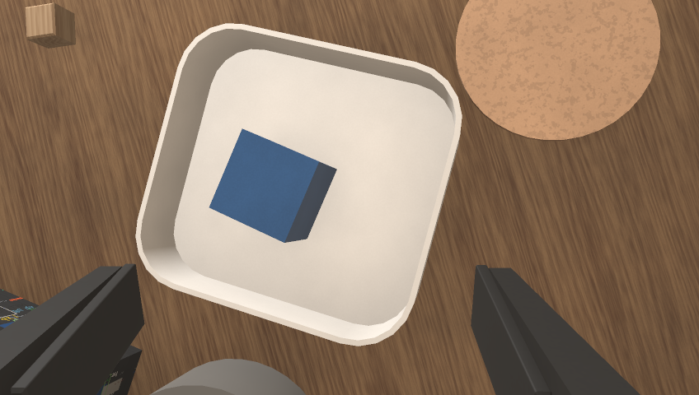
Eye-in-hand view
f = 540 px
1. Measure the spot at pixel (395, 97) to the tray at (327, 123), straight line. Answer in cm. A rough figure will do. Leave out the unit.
4
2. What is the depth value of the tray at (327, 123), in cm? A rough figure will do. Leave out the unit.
30
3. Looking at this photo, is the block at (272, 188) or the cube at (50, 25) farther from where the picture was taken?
cube
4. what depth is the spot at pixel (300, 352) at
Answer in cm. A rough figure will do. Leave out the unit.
30
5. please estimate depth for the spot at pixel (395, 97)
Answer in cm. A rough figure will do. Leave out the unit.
29
